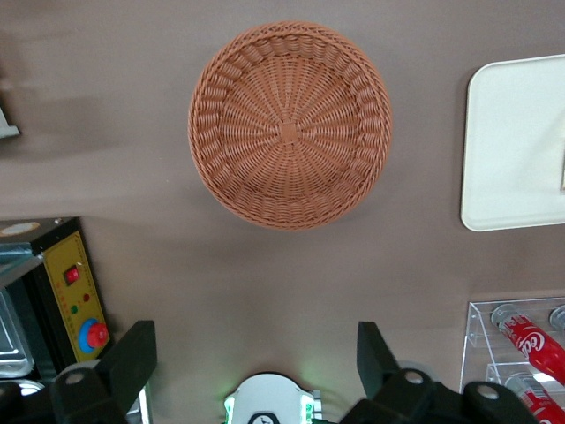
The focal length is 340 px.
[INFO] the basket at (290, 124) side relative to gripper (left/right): Right.
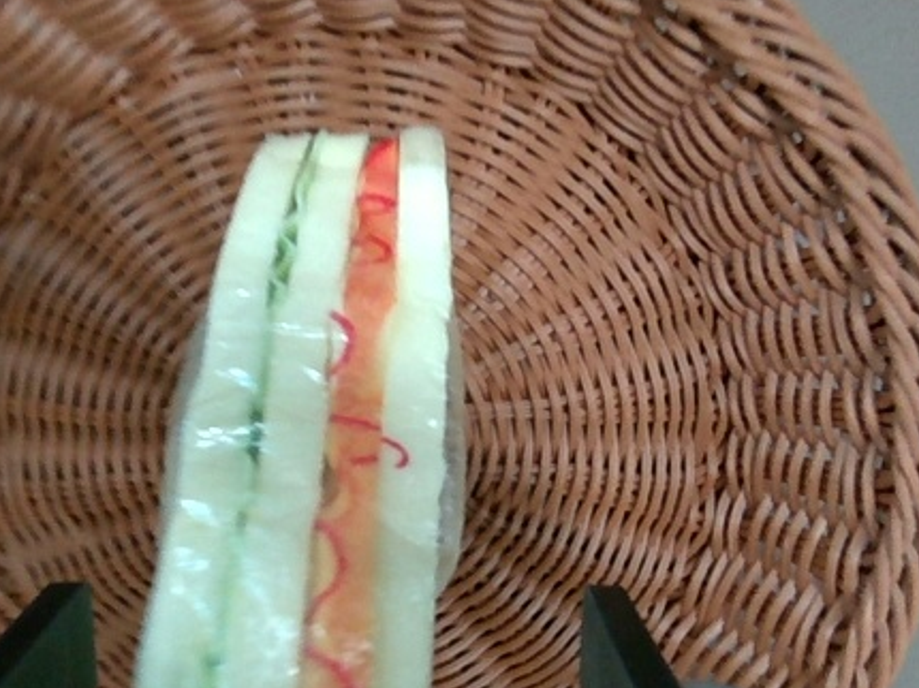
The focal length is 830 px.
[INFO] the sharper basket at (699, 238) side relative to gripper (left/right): Right.
